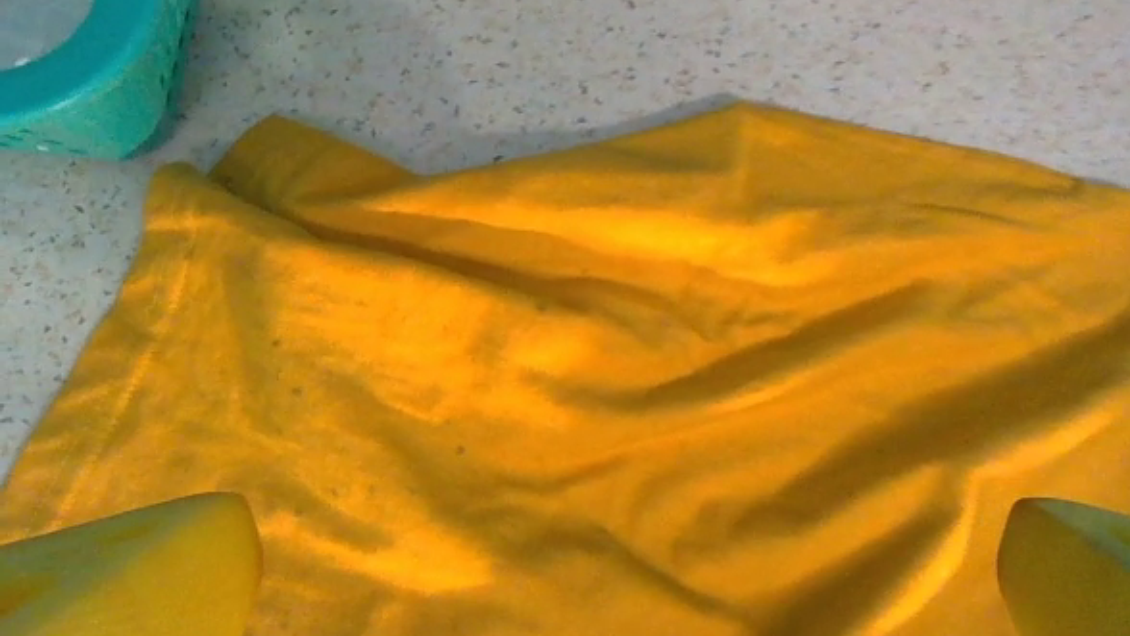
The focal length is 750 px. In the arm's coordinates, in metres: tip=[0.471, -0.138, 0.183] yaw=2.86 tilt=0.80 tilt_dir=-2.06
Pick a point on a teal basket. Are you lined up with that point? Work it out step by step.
Teal basket: pixel (91, 97)
Where the gripper would land if lowered straight down: (523, 516)
Gap right in the picture ≈ -0.107 m
Gap up in the picture ≈ 0.089 m
Picture right, in the arm's axes = (cos(yaw), sin(yaw)) = (cos(2.86), sin(2.86)) = (-0.961, 0.278)
Picture up, in the arm's axes = (-sin(yaw), cos(yaw)) = (-0.278, -0.961)
Move = gap right × picture right + gap up × picture up = -0.107 × (-0.961, 0.278) + 0.089 × (-0.278, -0.961) = (0.078, -0.115) m
Target = tip + move = (0.471, -0.138) + (0.078, -0.115) = (0.549, -0.253) m
Length of the move = √(0.078² + (-0.115)²) = 0.139 m
Lined up (within 0.02 m)? 0.139 ≥ 0.02, so no
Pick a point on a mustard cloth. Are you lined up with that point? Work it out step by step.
Mustard cloth: pixel (656, 427)
Where the gripper would land if lowered straight down: (523, 516)
Gap right in the picture ≈ 0.046 m
Gap up in the picture ≈ 0.030 m
Picture right, in the arm's axes = (cos(yaw), sin(yaw)) = (cos(2.86), sin(2.86)) = (-0.961, 0.278)
Picture up, in the arm's axes = (-sin(yaw), cos(yaw)) = (-0.278, -0.961)
Move = gap right × picture right + gap up × picture up = 0.046 × (-0.961, 0.278) + 0.030 × (-0.278, -0.961) = (-0.053, -0.016) m
Target = tip + move = (0.471, -0.138) + (-0.053, -0.016) = (0.418, -0.154) m
Length of the move = √((-0.053)² + (-0.016)²) = 0.055 m
Lined up (within 0.02 m)? 0.055 ≥ 0.02, so no
